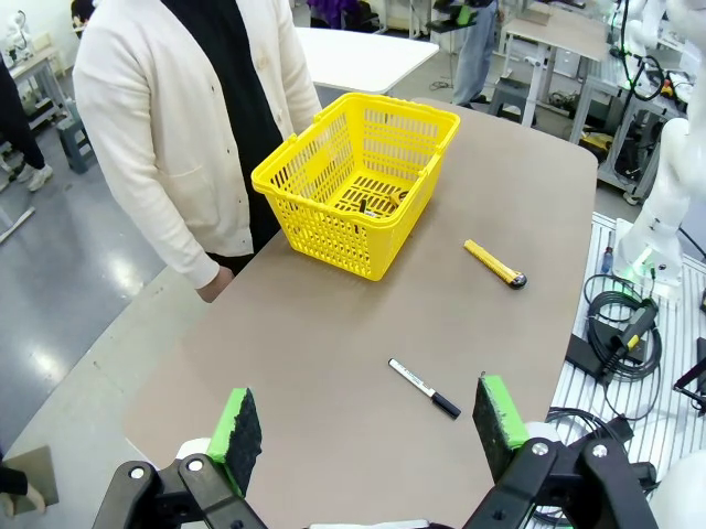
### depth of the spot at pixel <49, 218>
Approx. 232 cm

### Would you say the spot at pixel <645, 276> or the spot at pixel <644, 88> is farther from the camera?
The spot at pixel <644, 88>

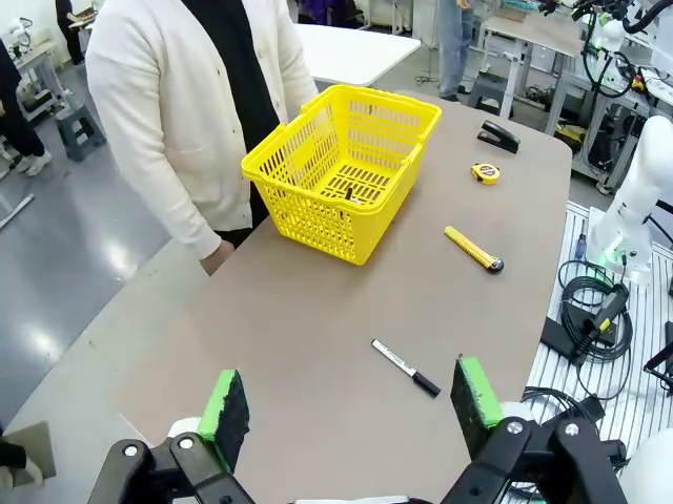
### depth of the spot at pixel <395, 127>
Approx. 78 cm

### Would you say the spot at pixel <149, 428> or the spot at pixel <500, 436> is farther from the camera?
The spot at pixel <149, 428>

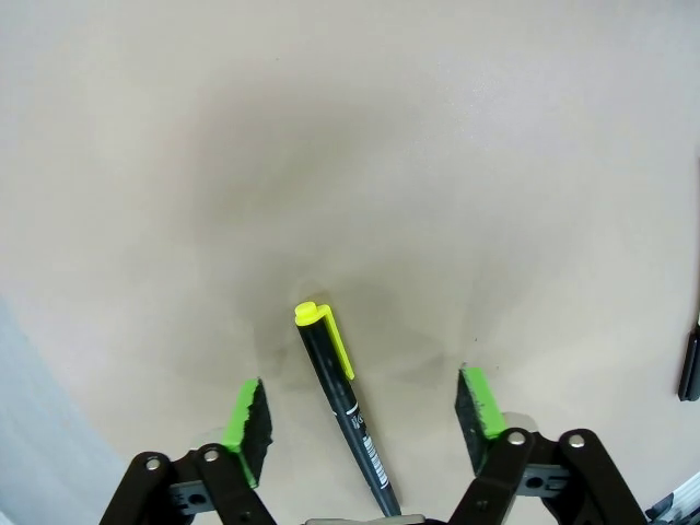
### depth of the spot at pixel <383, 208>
Approx. 14 cm

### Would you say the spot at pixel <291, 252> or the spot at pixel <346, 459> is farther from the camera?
The spot at pixel <346, 459>

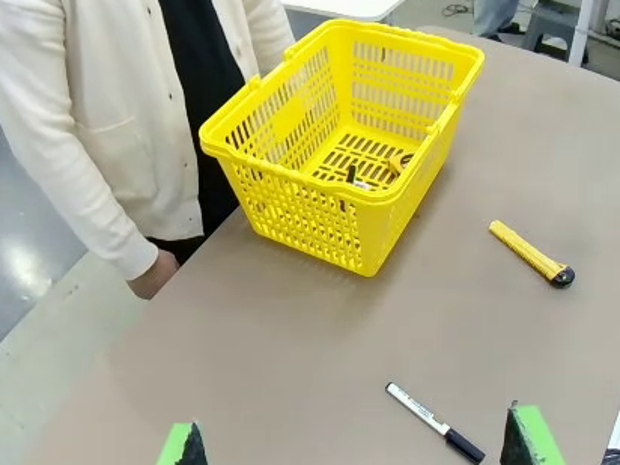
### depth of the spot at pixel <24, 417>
Approx. 155 cm

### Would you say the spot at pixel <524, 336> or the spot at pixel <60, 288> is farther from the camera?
The spot at pixel <60, 288>

